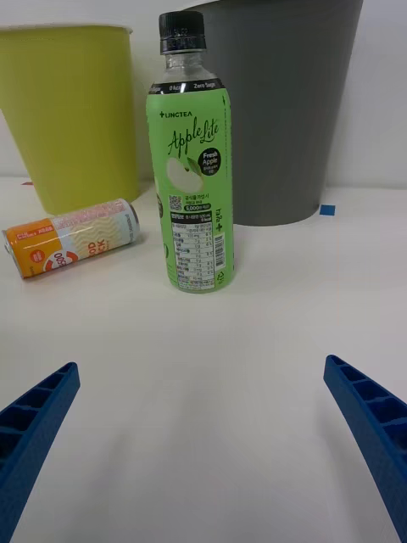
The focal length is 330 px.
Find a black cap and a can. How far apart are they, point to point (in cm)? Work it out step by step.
Black cap: at (174, 30), depth ≈ 21.0 cm
Can: at (37, 248), depth ≈ 32.7 cm
Gap across the image ≈ 19.5 cm
Depth gap = 32.7 - 21.0 = 11.7 cm
Straight-line distance = √(gap across the image² + depth gap²) = √(19.5² + 11.7²) = 22.7 cm
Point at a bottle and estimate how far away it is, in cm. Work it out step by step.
Pixel: (188, 120)
Opposite edges: (185, 11), (194, 292)
Size in pixels = √((194 - 185)² + (292 - 11)²) = 281 px
Real size ≈ 20.4 cm
Distance = focal length · real size / size in pixels = 330 · 20.4 / 281 = 24.0 cm
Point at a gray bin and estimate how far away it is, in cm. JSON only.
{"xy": [284, 80], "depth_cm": 32.0}
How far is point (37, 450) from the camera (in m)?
0.104
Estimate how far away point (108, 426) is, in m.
0.193
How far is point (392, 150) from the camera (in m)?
0.482
